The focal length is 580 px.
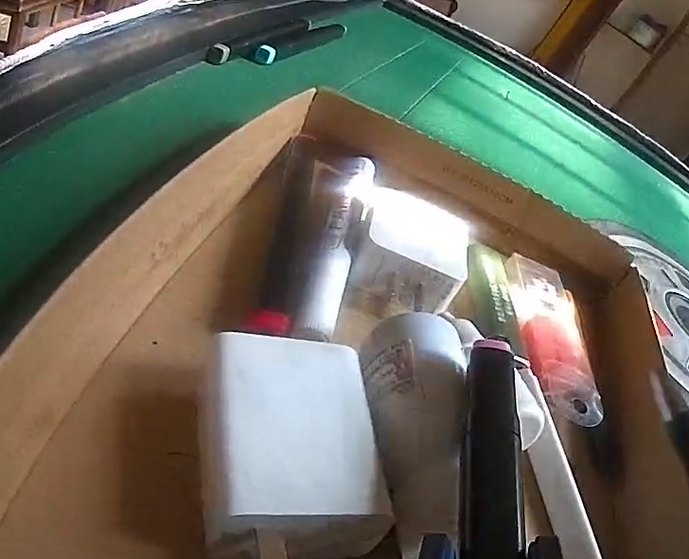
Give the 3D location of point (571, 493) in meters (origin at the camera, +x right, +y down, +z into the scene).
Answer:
(0.078, 0.074, 0.182)

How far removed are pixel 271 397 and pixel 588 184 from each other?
1.426 feet

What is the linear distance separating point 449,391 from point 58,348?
10.9cm

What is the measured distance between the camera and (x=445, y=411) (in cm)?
15.2

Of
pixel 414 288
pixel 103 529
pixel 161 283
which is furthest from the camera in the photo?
pixel 414 288

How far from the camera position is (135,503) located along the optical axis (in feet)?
0.458

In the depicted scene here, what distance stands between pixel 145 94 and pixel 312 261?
0.569ft

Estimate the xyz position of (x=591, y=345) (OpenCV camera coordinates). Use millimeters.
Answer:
(124, 32, 274)

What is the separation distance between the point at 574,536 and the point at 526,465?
34 mm

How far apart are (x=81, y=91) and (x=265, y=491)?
0.256 m

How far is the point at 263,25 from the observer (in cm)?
43.6

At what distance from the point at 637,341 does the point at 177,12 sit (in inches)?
15.27

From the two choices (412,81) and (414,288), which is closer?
(414,288)

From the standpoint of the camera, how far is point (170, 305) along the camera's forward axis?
0.198 metres

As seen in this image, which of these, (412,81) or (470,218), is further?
(412,81)

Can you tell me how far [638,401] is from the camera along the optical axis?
0.226 meters

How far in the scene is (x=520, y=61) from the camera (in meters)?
0.732

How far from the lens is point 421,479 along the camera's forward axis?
0.144 m

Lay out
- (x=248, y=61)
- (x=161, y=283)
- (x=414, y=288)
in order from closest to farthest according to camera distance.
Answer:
(x=161, y=283) < (x=414, y=288) < (x=248, y=61)

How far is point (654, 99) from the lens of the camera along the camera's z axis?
6.916ft

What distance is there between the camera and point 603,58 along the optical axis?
2147mm

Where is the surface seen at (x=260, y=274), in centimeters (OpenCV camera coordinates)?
(-3.0, -0.2, 20.9)

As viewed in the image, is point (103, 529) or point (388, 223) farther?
point (388, 223)
